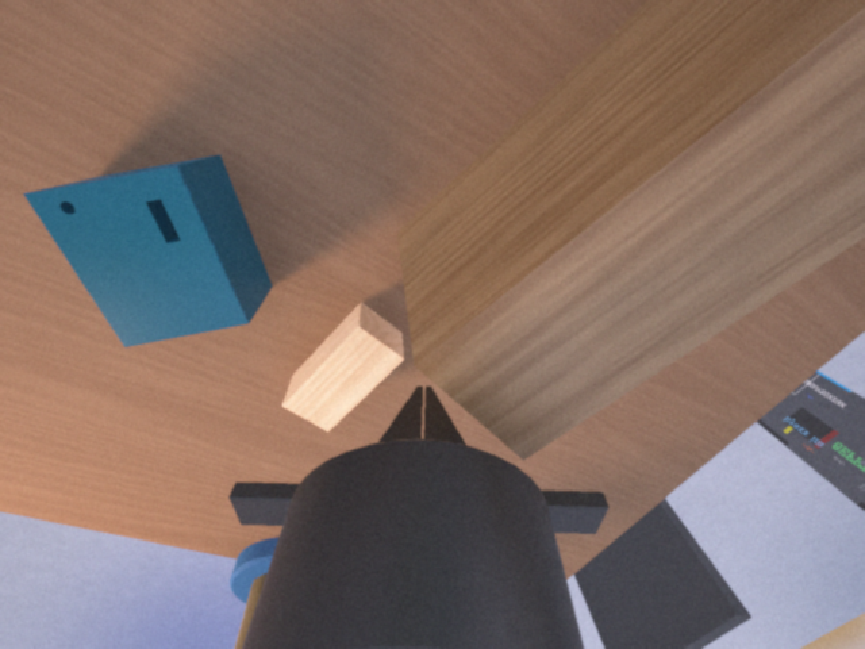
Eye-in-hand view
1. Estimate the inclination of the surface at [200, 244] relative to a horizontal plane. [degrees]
~0 deg
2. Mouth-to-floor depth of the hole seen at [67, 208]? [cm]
~0.6cm
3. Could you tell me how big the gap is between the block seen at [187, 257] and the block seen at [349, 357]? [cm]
~4.9cm
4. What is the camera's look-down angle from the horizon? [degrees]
~61 deg
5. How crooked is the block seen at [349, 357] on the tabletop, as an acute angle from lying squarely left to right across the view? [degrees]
~46 deg
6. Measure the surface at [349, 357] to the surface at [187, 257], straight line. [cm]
~10.0cm
